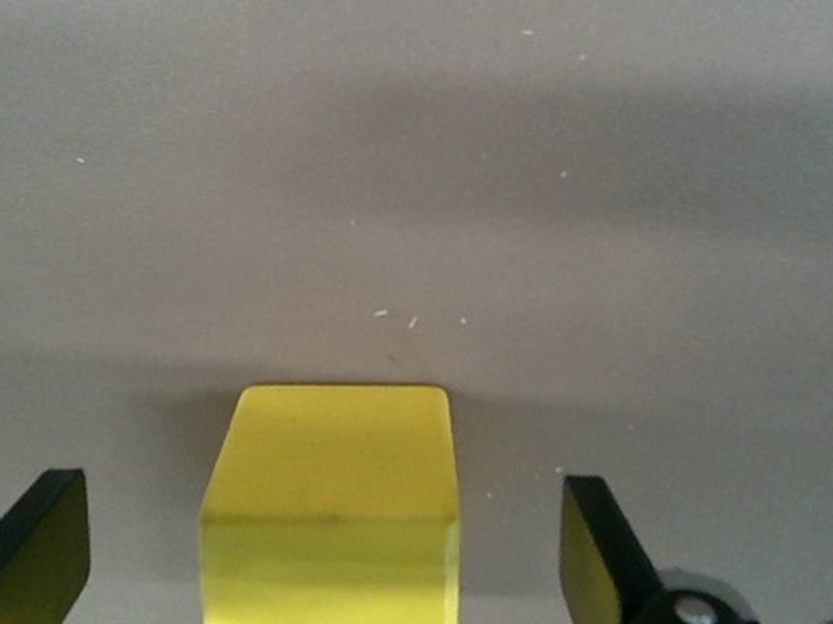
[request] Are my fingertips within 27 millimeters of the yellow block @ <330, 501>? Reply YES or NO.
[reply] YES
